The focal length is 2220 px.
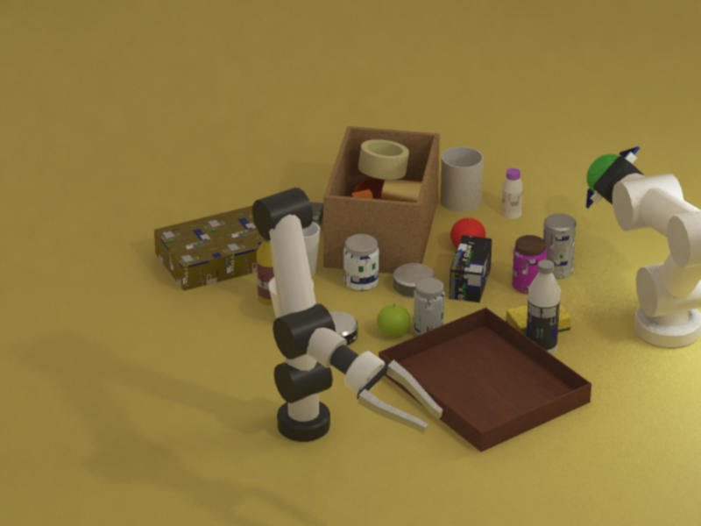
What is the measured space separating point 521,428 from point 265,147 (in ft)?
3.878

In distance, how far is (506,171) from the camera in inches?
186.18

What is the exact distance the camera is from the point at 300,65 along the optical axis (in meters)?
5.358

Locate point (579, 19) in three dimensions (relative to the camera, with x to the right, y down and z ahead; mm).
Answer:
(575, -610, 5569)

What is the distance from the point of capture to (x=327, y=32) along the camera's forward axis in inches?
216.69

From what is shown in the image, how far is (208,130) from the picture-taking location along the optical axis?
5089 mm

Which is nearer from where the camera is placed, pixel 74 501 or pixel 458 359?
pixel 74 501

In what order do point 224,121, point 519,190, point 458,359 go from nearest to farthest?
point 458,359 < point 519,190 < point 224,121

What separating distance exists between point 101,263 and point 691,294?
1.220m

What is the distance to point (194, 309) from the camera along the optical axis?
447.2 cm

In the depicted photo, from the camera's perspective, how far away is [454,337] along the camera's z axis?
4.382m

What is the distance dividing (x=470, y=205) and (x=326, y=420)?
33.57 inches

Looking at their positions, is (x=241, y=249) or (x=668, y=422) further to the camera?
(x=241, y=249)

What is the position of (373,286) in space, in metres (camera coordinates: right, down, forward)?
(0.047, 0.047, 4.528)

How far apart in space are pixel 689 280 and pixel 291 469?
2.810 feet

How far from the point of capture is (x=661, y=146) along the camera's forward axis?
503.0 cm

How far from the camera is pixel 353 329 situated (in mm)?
4355
